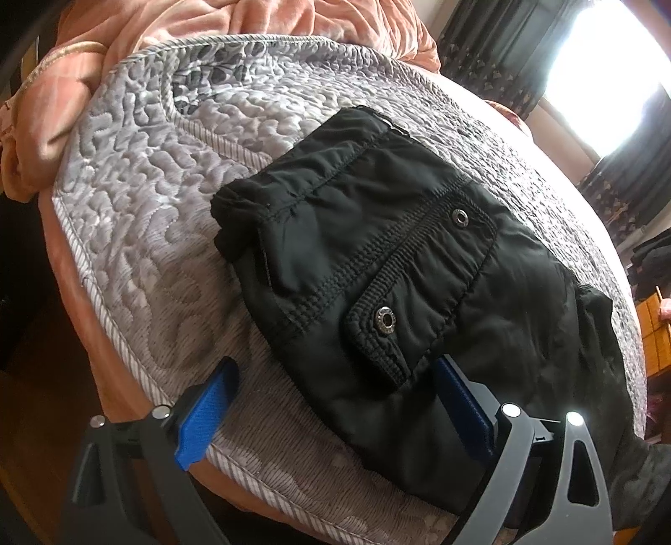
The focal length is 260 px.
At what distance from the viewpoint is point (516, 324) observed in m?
0.120

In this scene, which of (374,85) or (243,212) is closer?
(243,212)

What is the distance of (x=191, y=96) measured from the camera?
19.4 cm

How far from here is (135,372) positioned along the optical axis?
0.316ft

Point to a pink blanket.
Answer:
(126,42)

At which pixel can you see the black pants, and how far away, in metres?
(390, 268), 0.117 metres

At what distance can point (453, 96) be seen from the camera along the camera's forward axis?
1.969ft

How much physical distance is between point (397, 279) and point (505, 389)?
0.279ft

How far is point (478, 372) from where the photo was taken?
10.7 centimetres

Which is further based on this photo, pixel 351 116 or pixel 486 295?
pixel 351 116

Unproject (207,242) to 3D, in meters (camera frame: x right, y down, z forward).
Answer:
(-0.076, -0.024, 0.137)

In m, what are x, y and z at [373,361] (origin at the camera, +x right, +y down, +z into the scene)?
(0.015, 0.031, 0.098)

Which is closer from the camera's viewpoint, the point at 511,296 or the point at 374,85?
the point at 511,296

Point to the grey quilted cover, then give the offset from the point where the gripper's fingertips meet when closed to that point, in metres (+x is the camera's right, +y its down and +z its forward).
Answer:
[139,218], offset (-0.130, -0.078, -0.002)

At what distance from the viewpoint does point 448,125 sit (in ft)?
1.096

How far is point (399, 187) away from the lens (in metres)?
0.137

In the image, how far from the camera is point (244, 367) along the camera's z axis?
0.117m

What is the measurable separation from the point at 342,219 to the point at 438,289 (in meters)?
0.058

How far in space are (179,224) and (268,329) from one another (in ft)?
0.330

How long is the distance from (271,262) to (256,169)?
0.116 metres
